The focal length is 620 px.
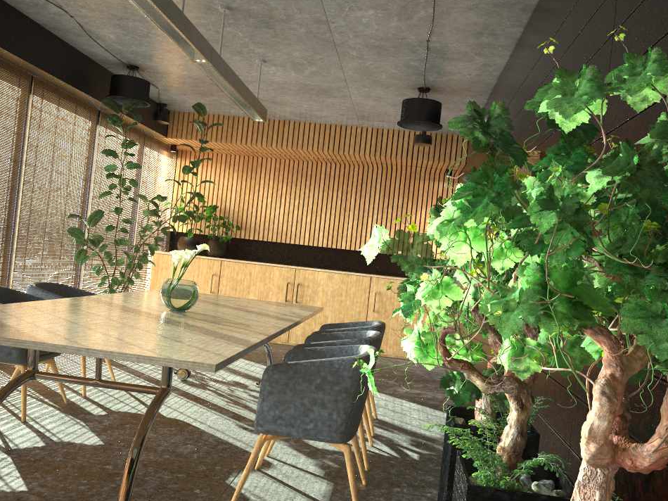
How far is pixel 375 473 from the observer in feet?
14.3

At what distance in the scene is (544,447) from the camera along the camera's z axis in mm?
3037

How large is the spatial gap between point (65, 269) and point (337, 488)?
16.9 ft

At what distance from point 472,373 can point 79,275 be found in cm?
724

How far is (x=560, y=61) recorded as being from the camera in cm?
362

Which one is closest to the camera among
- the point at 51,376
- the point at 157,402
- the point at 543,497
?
the point at 543,497

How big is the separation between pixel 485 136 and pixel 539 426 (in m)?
2.48

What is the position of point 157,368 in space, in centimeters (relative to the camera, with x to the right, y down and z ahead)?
(-202, 135, 714)

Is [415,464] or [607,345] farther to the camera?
[415,464]

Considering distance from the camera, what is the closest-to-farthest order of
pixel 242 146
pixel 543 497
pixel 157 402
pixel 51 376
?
pixel 543 497 < pixel 157 402 < pixel 51 376 < pixel 242 146

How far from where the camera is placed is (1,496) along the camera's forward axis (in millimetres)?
3359

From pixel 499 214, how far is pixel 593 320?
27cm

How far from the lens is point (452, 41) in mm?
5565

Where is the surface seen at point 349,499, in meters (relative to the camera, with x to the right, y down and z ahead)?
(0.10, 1.53, 3.83)

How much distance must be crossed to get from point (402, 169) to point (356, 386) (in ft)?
24.0

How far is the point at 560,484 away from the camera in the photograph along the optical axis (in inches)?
75.7

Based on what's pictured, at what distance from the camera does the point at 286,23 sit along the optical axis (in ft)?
18.2

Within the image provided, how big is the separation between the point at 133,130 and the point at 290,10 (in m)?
4.71

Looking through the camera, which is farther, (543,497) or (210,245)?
(210,245)

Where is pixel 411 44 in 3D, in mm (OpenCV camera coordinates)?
(714, -1890, 5745)

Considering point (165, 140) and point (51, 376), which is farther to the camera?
point (165, 140)

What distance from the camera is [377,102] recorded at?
7.93m

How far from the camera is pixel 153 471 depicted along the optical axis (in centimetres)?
395
